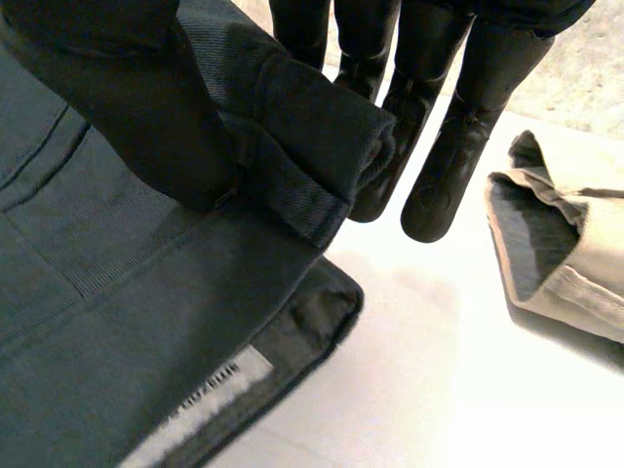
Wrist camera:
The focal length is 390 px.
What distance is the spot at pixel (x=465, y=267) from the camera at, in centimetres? Around 21.5 cm.
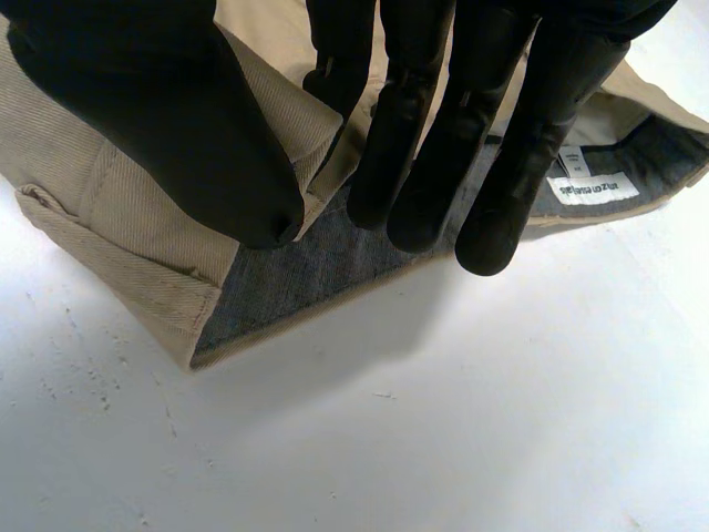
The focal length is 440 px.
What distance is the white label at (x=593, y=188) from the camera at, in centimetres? Around 23.9 cm.
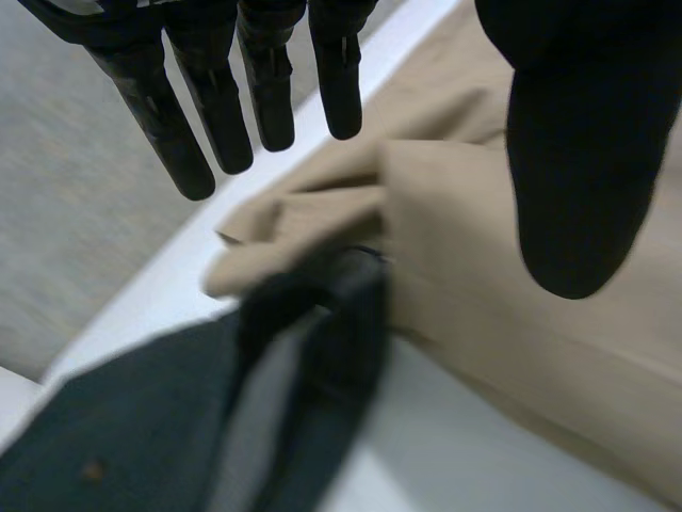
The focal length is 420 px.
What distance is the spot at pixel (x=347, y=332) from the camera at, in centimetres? Around 21.3 cm.
